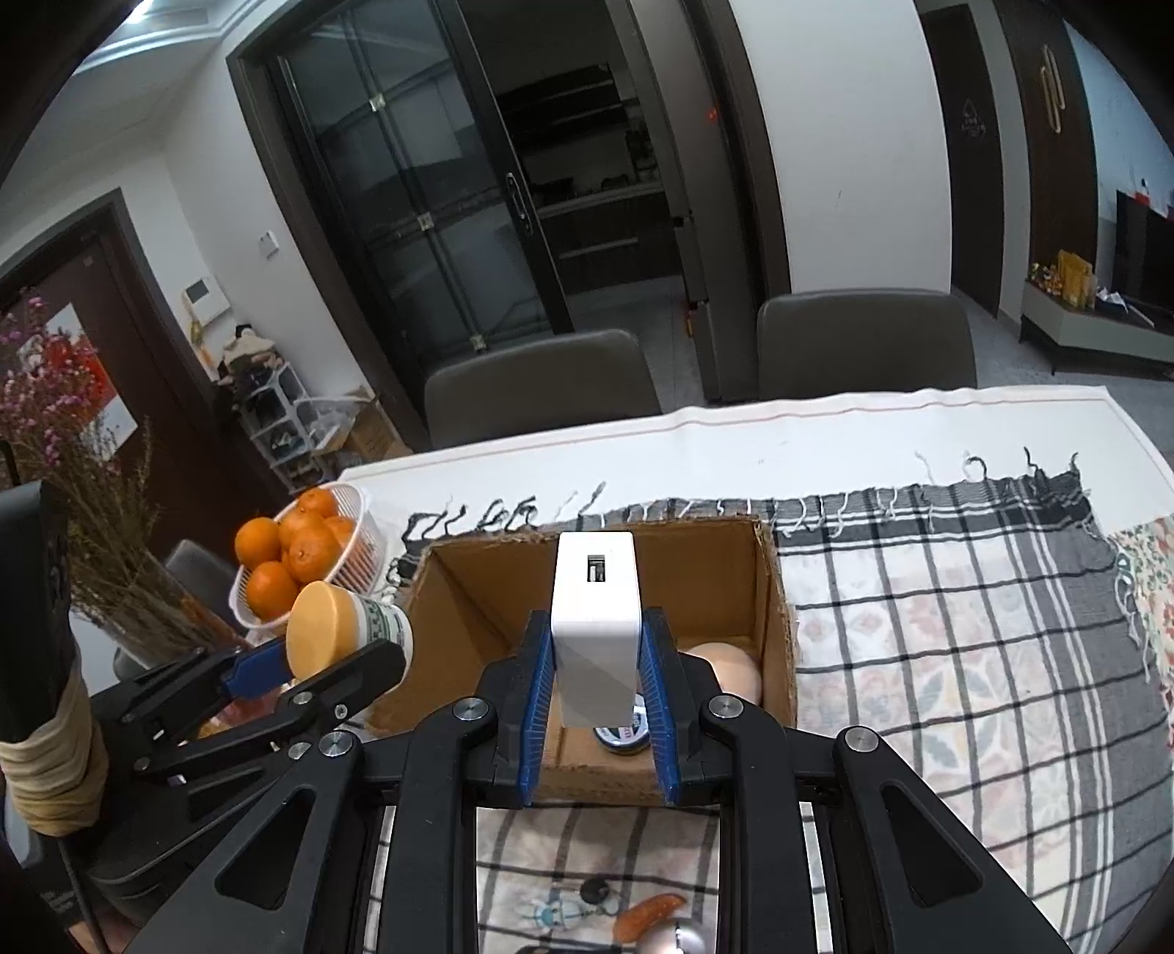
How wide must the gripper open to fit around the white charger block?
About 0.9 inches.
